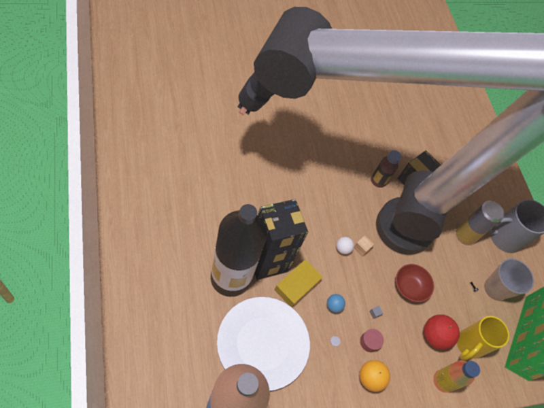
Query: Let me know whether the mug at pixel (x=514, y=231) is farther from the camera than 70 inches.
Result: No.
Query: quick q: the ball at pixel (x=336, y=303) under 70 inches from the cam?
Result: Yes.
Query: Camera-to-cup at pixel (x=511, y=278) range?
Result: 49.1 inches.
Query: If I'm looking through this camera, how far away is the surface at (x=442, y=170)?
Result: 42.0 inches.
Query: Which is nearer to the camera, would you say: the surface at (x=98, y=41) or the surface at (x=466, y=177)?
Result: The surface at (x=466, y=177).
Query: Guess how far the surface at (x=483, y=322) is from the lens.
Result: 45.3 inches.
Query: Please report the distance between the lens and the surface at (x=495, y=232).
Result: 51.2 inches.
